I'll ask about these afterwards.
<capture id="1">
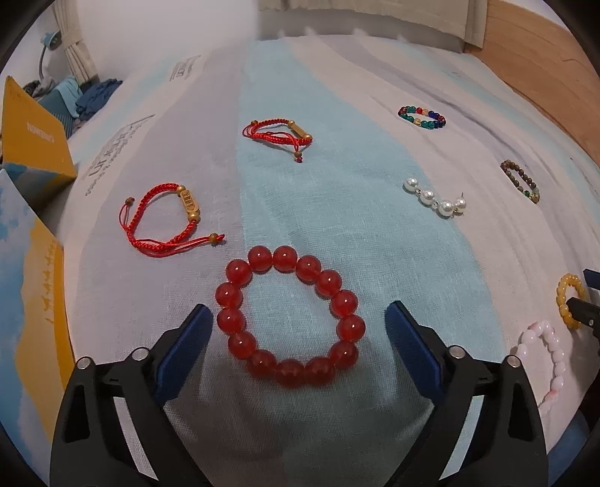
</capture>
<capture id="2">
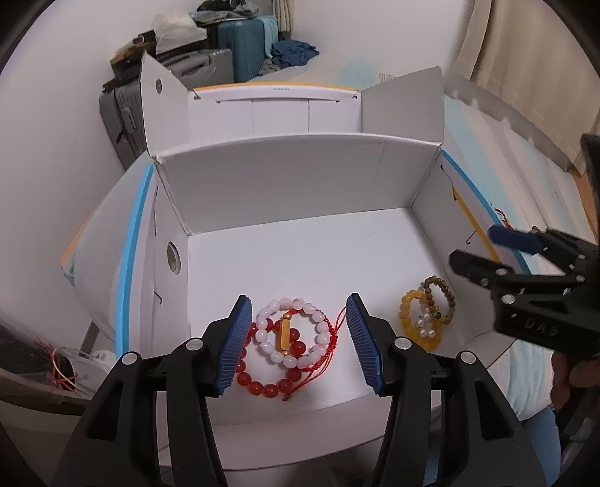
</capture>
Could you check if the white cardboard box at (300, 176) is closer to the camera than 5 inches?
No
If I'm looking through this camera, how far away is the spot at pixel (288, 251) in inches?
10.6
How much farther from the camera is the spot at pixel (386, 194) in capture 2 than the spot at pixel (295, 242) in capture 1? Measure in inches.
6.4
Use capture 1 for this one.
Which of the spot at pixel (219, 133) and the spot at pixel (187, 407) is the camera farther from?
spot at pixel (219, 133)
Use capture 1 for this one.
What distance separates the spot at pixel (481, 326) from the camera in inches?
3.8
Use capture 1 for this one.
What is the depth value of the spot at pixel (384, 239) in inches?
5.1
